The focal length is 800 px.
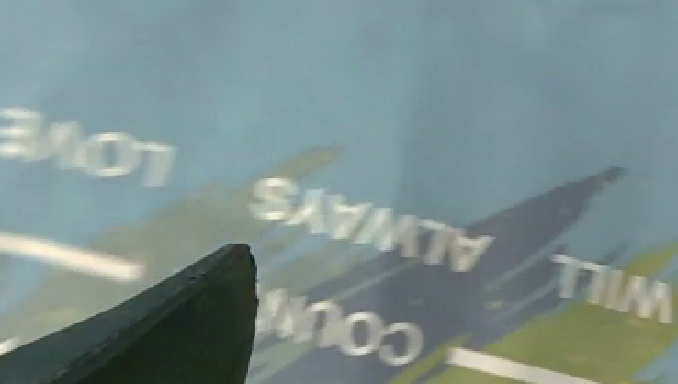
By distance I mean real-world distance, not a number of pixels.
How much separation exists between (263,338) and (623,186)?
0.388 ft

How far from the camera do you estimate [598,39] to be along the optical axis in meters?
0.25

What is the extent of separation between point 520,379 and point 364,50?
0.362ft

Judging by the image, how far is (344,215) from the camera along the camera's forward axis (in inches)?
9.39

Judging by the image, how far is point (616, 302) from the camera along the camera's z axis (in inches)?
9.31

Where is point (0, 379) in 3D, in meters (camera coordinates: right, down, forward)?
(-0.035, 0.020, 0.092)

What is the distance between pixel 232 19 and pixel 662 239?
149mm

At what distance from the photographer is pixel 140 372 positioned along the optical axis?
0.346ft

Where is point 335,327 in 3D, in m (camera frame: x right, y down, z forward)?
(0.000, 0.039, 0.235)

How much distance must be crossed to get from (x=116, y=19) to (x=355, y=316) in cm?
11.1

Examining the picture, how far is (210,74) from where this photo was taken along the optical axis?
0.24 metres

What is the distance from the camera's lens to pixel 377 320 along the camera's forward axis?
0.773 ft

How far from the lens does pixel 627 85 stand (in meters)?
0.24

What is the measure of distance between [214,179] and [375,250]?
0.167ft

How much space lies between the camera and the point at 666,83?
0.24 meters

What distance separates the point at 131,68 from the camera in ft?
0.80

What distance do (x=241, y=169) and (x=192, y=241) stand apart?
24 mm

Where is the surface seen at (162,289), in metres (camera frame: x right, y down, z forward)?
(-0.025, 0.014, 0.124)
